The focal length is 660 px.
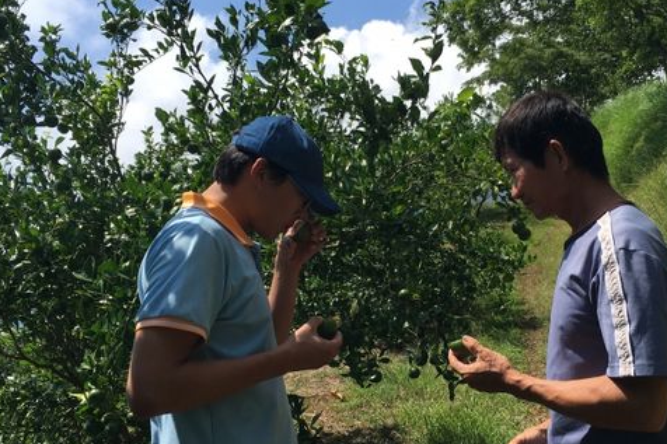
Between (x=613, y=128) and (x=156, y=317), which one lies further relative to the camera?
(x=613, y=128)

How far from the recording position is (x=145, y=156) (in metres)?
3.94

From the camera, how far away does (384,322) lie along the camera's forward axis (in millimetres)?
3245

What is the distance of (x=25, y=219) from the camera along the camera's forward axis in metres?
3.39

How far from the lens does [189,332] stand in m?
1.45

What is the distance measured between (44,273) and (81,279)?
1.56ft

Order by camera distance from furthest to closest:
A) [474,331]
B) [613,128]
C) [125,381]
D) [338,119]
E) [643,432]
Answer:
[613,128] > [474,331] > [338,119] > [125,381] > [643,432]

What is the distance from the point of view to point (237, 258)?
1602 mm

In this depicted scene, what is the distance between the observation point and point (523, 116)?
1.64m

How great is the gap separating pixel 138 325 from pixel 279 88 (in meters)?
1.96

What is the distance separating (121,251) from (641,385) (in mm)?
2159

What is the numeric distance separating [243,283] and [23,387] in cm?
275

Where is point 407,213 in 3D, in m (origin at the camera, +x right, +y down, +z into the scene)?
(0.35, -0.04, 3.15)

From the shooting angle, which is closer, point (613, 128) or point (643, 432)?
point (643, 432)

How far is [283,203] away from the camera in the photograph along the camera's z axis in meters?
1.76

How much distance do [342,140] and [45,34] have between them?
180 cm

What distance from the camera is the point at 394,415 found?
17.2 ft

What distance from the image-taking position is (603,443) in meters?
1.46

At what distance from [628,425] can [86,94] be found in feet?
10.9

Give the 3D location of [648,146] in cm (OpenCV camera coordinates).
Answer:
(555, -134, 1140)

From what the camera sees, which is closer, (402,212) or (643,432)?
(643,432)

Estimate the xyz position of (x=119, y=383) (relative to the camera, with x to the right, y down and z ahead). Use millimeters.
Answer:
(-912, 692, 2861)

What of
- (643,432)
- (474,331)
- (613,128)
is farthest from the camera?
(613,128)
